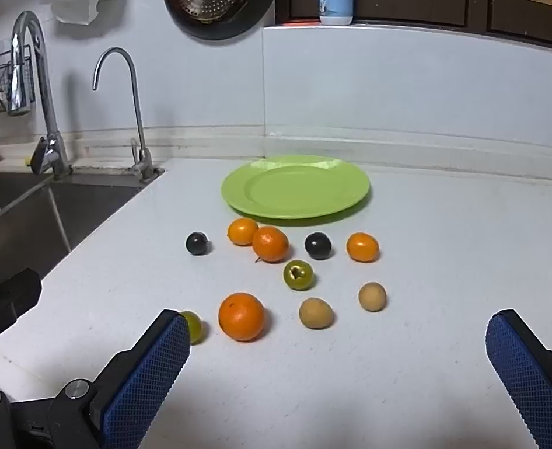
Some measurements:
Q: Distance of the big orange near (241, 316) from the lens? (Unit: mm)
A: 284 mm, roughly.
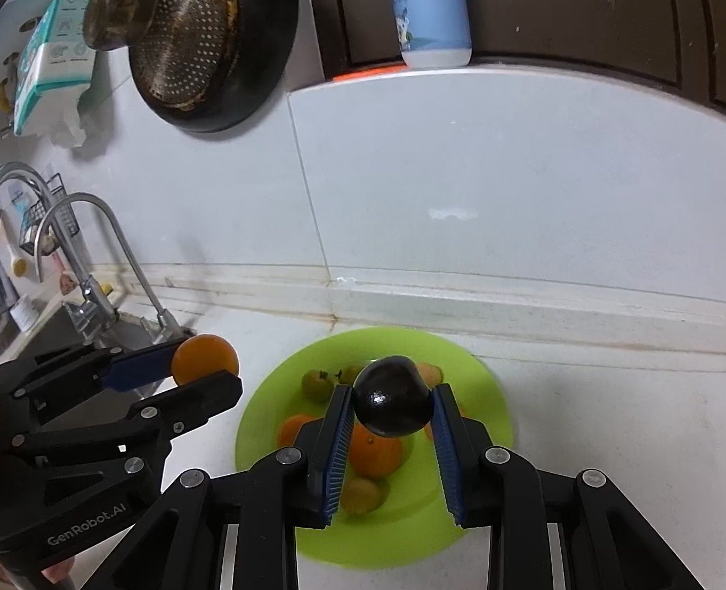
Q: Distance of the dark fruit near (393, 397) from the lens? (Unit: mm)
A: 102 mm, roughly.
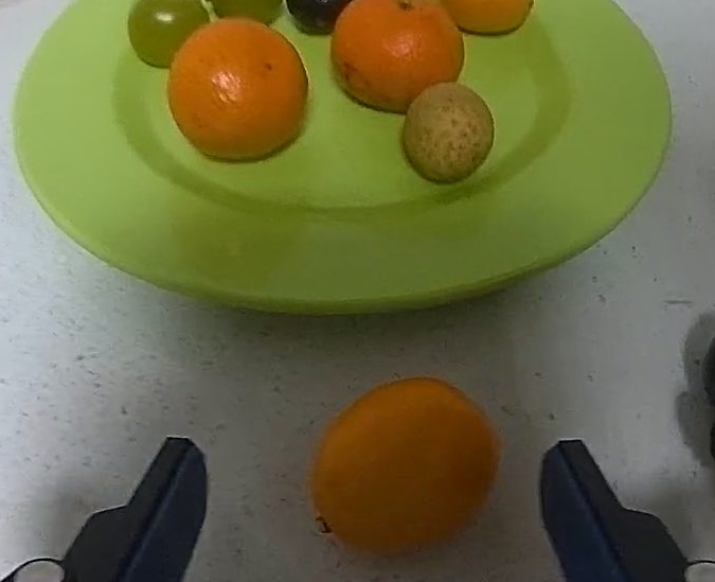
Q: Distance of the loose mandarin near (405, 463) from the lens? (Unit: mm)
A: 113 mm, roughly.
